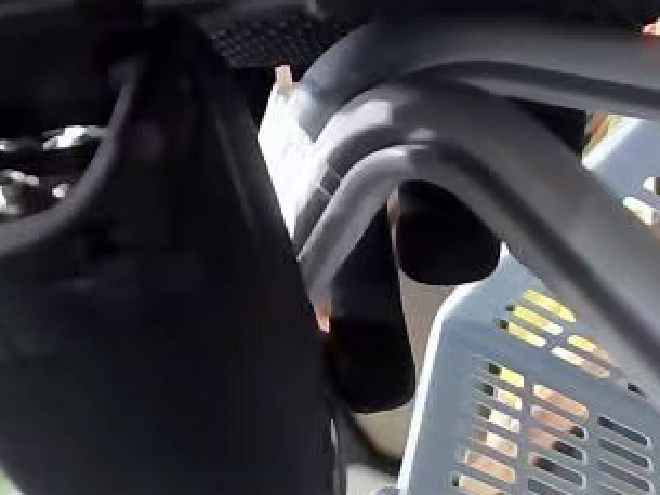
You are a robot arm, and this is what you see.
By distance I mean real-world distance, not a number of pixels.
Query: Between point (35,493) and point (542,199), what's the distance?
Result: 60 millimeters
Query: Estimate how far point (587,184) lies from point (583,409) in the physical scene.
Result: 301 millimeters
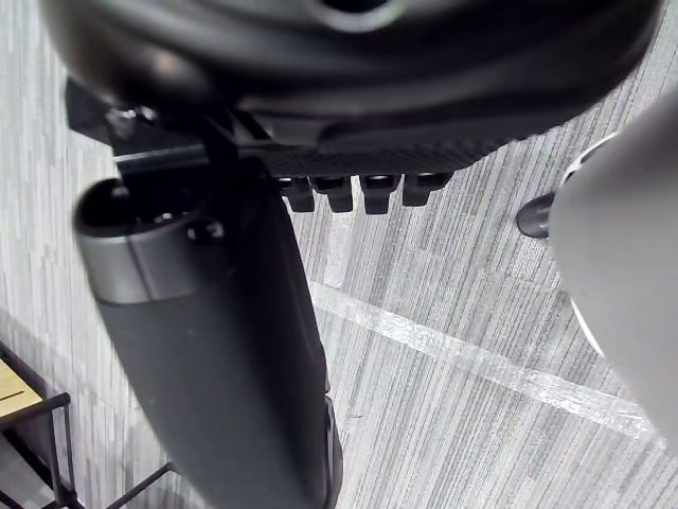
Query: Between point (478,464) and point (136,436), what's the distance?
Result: 1261 millimeters
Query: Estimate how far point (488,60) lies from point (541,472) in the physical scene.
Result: 833 millimeters
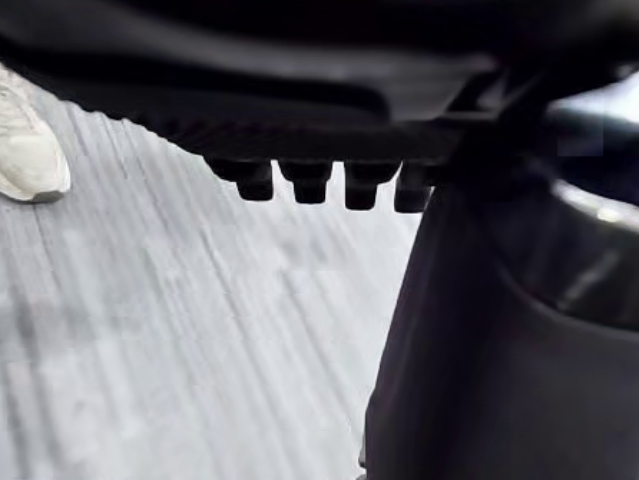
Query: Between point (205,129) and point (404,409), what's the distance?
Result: 54 millimeters
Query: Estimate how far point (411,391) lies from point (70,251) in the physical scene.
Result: 732 millimeters
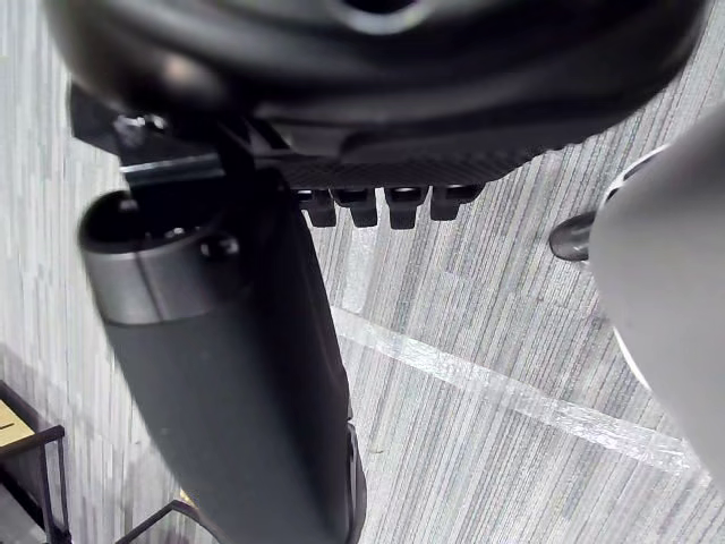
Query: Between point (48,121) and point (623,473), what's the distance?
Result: 1828 millimeters
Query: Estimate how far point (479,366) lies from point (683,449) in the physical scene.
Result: 331 millimeters
